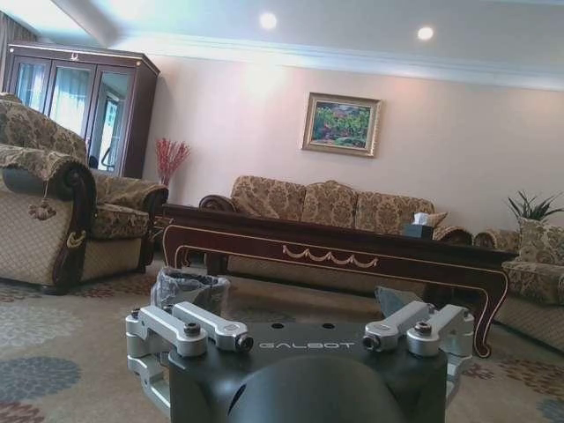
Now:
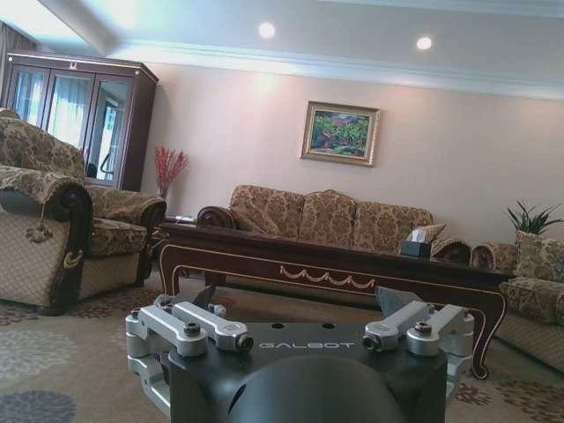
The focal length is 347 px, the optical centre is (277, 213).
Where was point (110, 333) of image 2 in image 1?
[113, 311]
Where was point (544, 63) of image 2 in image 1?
[545, 53]
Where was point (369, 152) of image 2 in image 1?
[370, 144]
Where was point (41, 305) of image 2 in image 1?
[45, 284]
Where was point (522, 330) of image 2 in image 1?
[523, 314]
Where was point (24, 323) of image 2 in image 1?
[27, 301]
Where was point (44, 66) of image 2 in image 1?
[45, 57]
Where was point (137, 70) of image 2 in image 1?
[138, 61]
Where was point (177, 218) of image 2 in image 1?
[179, 204]
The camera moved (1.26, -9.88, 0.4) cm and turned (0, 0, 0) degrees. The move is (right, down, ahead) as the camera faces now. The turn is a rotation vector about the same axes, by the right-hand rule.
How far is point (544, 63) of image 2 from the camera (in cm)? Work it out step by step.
Match in image 1: (545, 53)
Lens distortion: small
With the camera's turn undone = (545, 53) rotated by (0, 0, 0) degrees = (545, 53)
Disparity in y = 53 - 63 = -10 px
Pixels from centre = 53 - 213 = -160 px
Depth = (focal length * move down - pixels from centre * move ahead) / disparity = (347 * (-9.88) - (-160) * 0.4) / (-10) = (-3428.36 - (-64)) / (-10) = -3364.36 / (-10) = 336.4 cm
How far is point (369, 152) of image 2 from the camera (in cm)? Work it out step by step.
Match in image 1: (370, 144)
Lens distortion: small
With the camera's turn undone = (370, 144) rotated by (0, 0, 0) degrees = (370, 144)
Disparity in y = 144 - 152 = -8 px, too small to triangulate
Depth by eye ~ 375.6 cm
